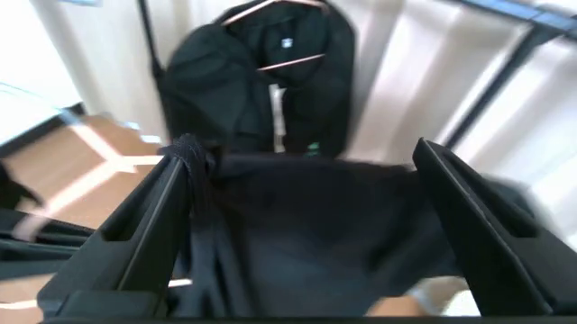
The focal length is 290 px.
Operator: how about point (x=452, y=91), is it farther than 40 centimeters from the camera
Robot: Yes
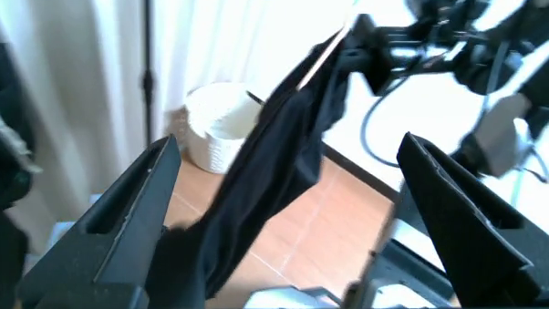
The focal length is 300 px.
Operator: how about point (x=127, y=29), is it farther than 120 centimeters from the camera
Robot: No
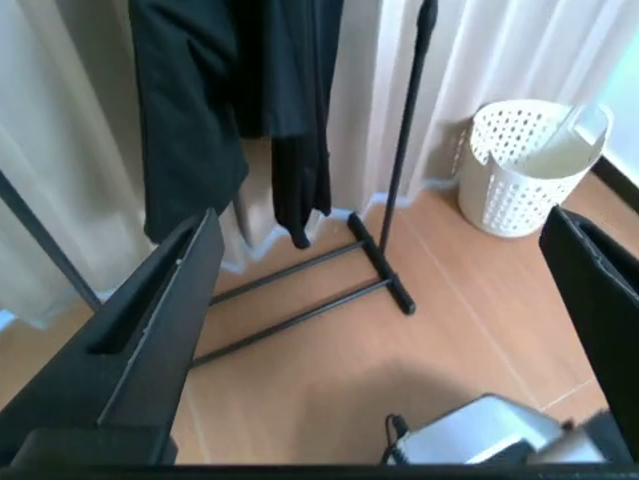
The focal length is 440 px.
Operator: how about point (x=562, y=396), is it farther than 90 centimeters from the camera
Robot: Yes
